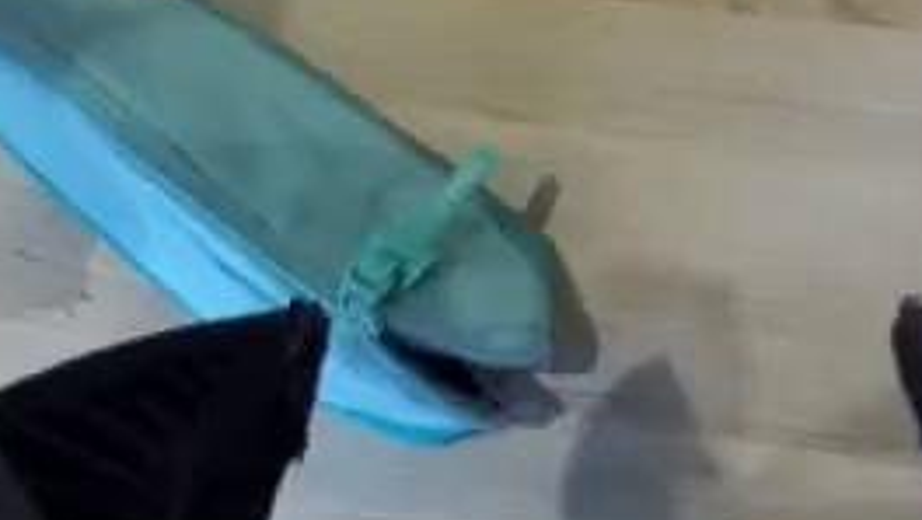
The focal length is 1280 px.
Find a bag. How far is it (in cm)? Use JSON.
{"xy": [221, 176], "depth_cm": 33.6}
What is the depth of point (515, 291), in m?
0.363
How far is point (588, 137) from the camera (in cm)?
42.2
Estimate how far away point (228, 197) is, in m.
0.332
